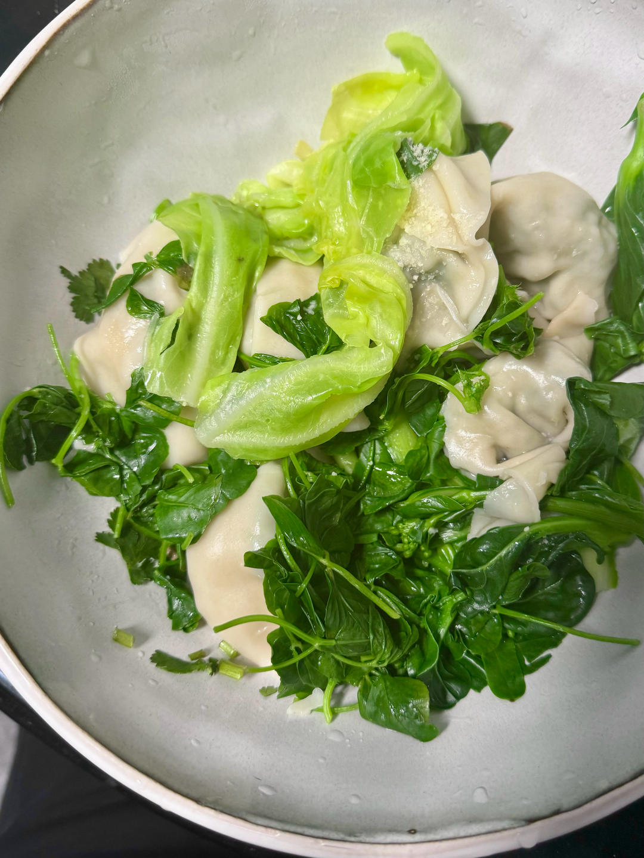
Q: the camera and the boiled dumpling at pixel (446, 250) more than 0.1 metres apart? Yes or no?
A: yes
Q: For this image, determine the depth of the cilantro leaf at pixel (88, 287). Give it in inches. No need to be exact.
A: Roughly 8 inches from the viewpoint.
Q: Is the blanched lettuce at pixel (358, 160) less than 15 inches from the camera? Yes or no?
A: yes
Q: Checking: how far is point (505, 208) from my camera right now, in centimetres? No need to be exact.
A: It's 20 centimetres away.
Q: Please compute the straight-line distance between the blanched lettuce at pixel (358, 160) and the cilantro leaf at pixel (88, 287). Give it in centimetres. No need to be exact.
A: It comes to 8 centimetres.
